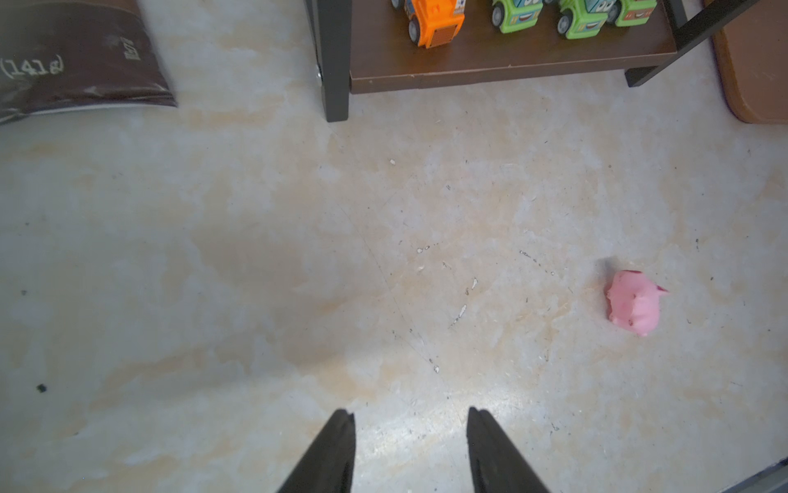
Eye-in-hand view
Would moving the pink pig located at (633, 293) leftward in the camera view bring it horizontally closer to the orange truck located at (436, 17)?
Yes.

Rotating the picture 90 degrees counterclockwise, which would sit farther left, the pink pig located at (633, 293) or the orange truck located at (436, 17)?
The orange truck.

Would nudging the orange truck located at (436, 17) rightward in the camera's view give it more room from the pink pig located at (633, 293)?
No.

